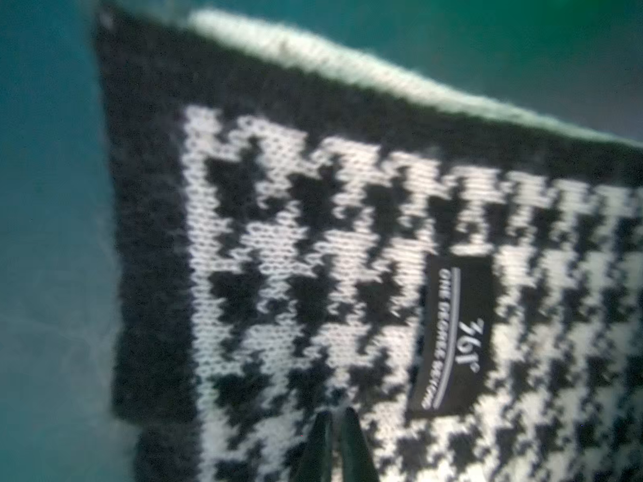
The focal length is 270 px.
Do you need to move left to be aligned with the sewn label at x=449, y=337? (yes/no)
No.
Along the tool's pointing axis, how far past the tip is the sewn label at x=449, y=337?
0.6 inches.
